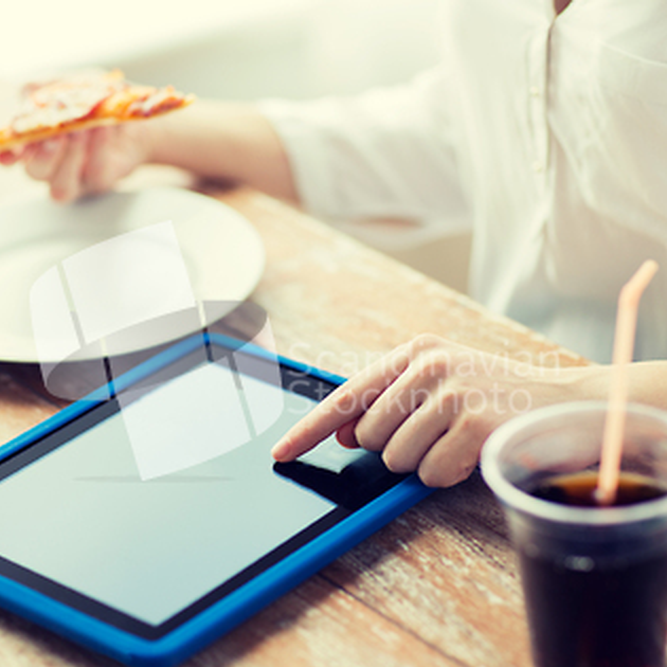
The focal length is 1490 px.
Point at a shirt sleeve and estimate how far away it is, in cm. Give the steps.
Pixel: (377, 153)
Edge pixels: (259, 109), (460, 170)
Apparent span = sqrt((460 - 259)^2 + (170 - 109)^2) = 210 px
Physical span: about 16.1 cm
Distance from the camera = focal length * physical span / apparent span = 1490 * 16.1 / 210 = 114.2 cm
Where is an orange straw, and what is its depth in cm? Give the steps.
Pixel: (621, 382)
Edge pixels: (602, 505), (646, 261)
Apparent span = sqrt((646 - 602)^2 + (505 - 261)^2) = 248 px
Physical span: about 9.8 cm
Distance from the camera = focal length * physical span / apparent span = 1490 * 9.8 / 248 = 58.9 cm
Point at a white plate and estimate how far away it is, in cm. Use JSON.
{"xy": [32, 240], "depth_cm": 100.3}
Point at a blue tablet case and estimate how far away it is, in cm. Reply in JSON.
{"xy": [100, 629], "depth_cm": 65.1}
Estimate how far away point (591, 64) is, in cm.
89.9
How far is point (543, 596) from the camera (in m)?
0.604
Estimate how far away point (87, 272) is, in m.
0.953
